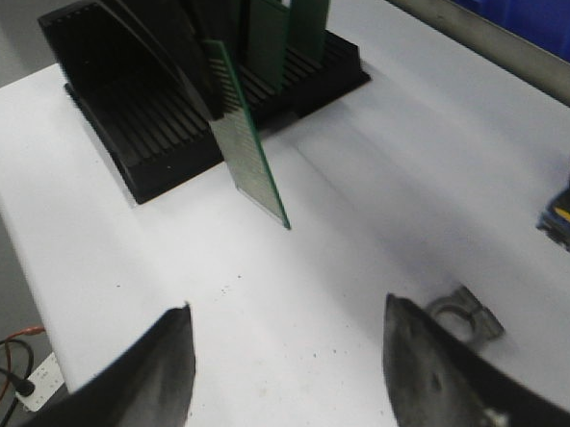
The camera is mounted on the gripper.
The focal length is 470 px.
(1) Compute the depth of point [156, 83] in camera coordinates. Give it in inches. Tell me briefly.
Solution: Point [156, 83] sits about 18.8 inches away.
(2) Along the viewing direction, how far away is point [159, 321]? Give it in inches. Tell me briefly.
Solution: Close to 4.1 inches.
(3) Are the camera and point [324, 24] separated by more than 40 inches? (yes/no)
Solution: No.
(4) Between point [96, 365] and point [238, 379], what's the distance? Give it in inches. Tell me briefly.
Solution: Just about 4.0 inches.
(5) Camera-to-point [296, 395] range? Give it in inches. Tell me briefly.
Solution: I'd estimate 12.4 inches.
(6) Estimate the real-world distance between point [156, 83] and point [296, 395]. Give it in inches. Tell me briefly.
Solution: Close to 13.0 inches.
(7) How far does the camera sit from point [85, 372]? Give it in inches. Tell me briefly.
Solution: About 13.3 inches.
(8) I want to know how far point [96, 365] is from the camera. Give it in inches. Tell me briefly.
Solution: 13.3 inches or so.
